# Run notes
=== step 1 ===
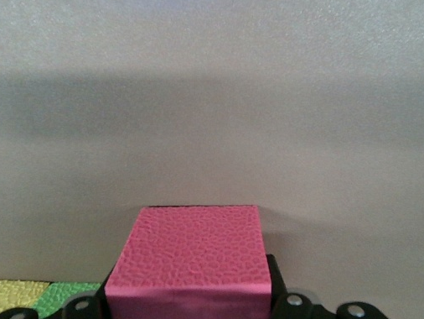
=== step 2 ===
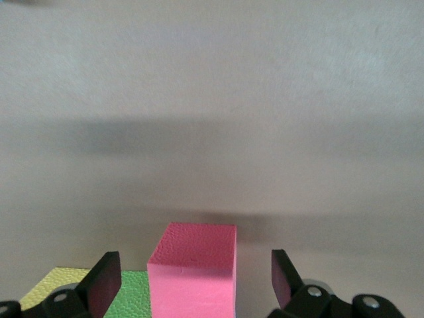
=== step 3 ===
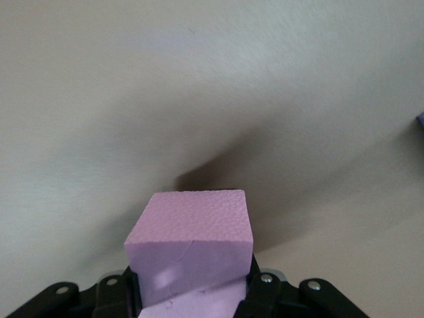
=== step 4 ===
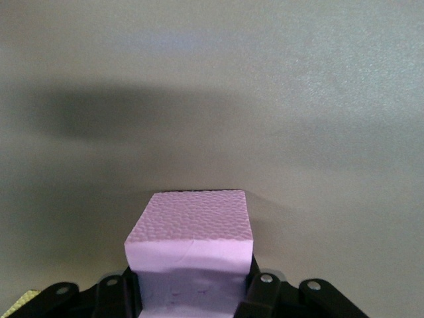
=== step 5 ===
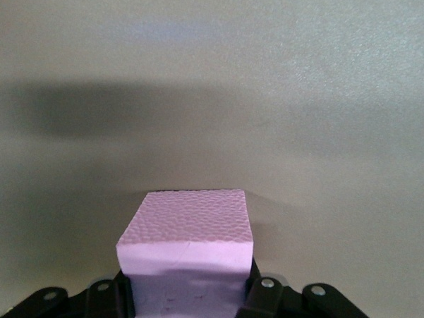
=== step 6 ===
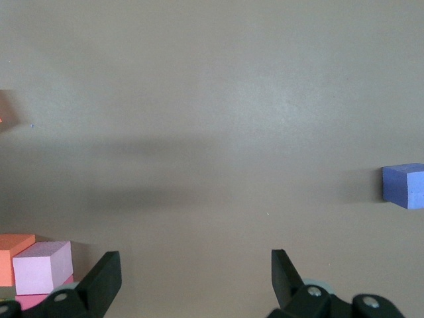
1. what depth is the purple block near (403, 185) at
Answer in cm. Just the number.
40.0
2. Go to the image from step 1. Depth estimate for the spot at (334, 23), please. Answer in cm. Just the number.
14.0
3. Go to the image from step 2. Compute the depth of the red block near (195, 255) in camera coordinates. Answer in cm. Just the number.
18.0
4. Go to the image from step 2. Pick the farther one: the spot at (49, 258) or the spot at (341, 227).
spot at (49, 258)
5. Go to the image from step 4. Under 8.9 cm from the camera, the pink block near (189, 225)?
No.
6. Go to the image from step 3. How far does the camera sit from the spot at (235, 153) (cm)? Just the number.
17.8
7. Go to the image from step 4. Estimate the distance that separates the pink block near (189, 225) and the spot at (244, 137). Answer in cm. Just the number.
6.7
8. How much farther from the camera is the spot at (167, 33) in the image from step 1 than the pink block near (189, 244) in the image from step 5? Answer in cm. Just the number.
3.4
